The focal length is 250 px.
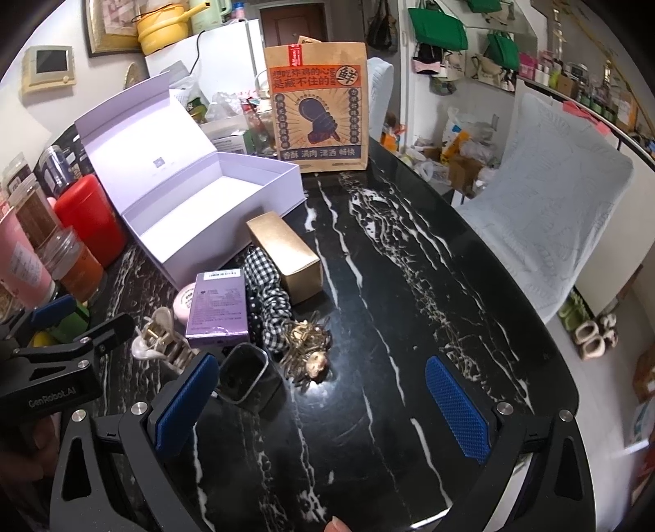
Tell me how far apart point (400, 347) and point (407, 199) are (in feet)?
0.772

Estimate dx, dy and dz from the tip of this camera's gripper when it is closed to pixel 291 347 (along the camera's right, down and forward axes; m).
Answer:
(-0.025, 0.016, 0.058)

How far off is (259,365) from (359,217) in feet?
0.732

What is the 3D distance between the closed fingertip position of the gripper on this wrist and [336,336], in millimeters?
94

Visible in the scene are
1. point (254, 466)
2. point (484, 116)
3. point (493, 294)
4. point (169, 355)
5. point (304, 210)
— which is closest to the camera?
point (254, 466)

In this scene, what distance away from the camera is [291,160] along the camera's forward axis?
397 millimetres

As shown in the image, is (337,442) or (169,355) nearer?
(337,442)

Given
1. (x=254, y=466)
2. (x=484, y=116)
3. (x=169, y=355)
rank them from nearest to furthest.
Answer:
1. (x=254, y=466)
2. (x=169, y=355)
3. (x=484, y=116)

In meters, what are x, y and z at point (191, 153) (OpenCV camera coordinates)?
(-0.250, -0.240, 0.389)

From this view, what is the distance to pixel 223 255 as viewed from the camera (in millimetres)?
285

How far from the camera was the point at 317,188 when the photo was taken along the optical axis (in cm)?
38.7

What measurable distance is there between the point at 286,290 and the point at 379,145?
435 millimetres

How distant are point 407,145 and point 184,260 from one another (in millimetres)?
2173

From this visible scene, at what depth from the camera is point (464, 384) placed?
79 millimetres

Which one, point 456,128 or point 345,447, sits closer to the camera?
point 345,447

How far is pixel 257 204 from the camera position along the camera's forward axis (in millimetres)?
297

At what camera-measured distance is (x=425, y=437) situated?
155 mm

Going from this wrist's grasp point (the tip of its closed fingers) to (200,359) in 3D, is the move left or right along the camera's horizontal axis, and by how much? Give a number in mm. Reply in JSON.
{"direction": "left", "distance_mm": 54}

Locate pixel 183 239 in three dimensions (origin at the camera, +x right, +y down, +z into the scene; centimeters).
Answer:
(-20.9, -6.0, 33.5)

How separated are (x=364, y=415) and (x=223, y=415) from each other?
0.117 metres

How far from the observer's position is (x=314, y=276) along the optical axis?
0.766ft

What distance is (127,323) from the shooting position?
0.430ft

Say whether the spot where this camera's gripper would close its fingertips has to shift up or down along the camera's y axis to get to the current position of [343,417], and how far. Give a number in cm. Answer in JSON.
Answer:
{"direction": "down", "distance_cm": 7.1}

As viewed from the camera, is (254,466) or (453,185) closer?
(254,466)

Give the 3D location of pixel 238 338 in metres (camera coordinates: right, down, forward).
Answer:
(-0.064, 0.045, 0.181)

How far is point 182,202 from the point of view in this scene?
407mm

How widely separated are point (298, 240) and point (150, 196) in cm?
31.6
